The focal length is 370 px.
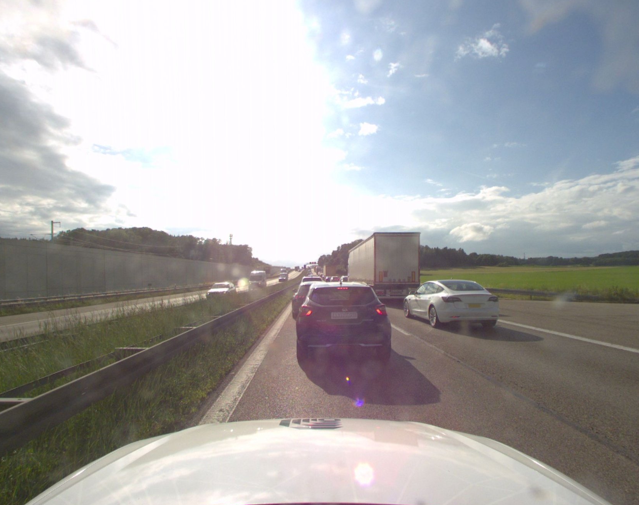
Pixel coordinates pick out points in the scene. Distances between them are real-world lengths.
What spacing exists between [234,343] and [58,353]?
386cm

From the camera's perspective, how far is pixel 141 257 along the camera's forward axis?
54.4 meters

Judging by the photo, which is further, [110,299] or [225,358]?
[110,299]

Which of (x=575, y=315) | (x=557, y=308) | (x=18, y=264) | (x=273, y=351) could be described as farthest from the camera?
(x=18, y=264)

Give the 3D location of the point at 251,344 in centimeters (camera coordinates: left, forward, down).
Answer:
(159, 848, 210)

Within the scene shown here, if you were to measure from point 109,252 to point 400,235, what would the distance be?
3924 cm

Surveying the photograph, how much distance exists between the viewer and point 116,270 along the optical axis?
154 feet

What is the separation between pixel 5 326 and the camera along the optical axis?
16.5 feet

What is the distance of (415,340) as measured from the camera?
29.4 ft

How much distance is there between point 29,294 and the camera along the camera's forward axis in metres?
31.9

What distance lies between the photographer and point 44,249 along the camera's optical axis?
34.1m

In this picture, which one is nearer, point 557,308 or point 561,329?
point 561,329

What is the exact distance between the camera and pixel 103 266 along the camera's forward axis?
4405cm

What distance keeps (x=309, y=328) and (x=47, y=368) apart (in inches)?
156

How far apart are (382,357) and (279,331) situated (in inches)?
182

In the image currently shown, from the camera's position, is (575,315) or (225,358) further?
(575,315)

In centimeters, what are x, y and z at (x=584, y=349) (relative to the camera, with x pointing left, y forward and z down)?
(-539, 773, 197)

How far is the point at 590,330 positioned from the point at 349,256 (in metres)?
24.6

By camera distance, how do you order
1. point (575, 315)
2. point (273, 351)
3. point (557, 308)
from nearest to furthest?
point (273, 351) → point (575, 315) → point (557, 308)

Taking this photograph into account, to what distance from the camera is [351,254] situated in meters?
33.0

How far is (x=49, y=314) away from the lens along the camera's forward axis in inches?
230

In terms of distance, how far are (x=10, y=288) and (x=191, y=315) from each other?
3176cm

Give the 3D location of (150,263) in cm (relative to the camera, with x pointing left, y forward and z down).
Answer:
(2640, 5725, 171)
